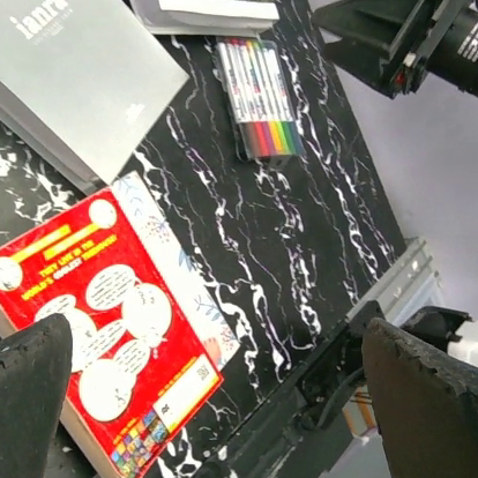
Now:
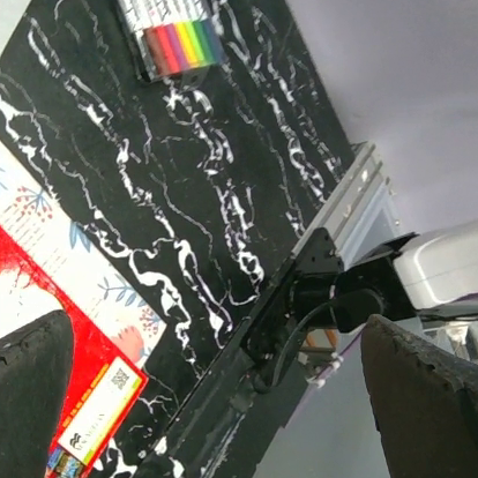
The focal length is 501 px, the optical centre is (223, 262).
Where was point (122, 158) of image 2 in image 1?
[220, 212]
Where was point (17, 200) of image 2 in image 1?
[148, 224]
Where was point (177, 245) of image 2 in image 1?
[253, 287]
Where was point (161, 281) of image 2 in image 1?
[237, 312]
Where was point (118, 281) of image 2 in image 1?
[208, 300]
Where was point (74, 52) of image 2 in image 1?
[195, 132]
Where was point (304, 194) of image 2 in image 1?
[360, 269]
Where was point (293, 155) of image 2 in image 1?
[353, 236]
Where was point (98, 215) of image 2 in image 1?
[197, 250]
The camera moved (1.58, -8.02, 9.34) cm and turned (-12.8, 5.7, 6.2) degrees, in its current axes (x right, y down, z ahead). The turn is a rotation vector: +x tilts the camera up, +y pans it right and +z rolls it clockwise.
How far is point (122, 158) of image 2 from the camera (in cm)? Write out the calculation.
In image 1: (220, 212)
Lens distortion: small
With the camera's turn undone = (220, 212) rotated by (12.8, -5.7, -6.2) degrees = (156, 97)
Parallax in y = 97 - 158 = -61 px
Pixels from centre = 97 - 262 = -165 px
Depth = (focal length * move down - pixels from centre * move ahead) / parallax = (501 * (-8.02) - (-165) * 9.34) / (-61) = (-4018.02 - (-1541.1)) / (-61) = -2476.92 / (-61) = 40.6 cm
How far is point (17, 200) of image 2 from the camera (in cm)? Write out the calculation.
In image 1: (148, 224)
Lens distortion: small
With the camera's turn undone = (148, 224) rotated by (12.8, -5.7, -6.2) degrees = (81, 117)
Parallax in y = 117 - 200 = -83 px
Pixels from centre = 117 - 262 = -145 px
Depth = (focal length * move down - pixels from centre * move ahead) / parallax = (501 * (-8.02) - (-145) * 9.34) / (-83) = (-4018.02 - (-1354.3)) / (-83) = -2663.72 / (-83) = 32.1 cm
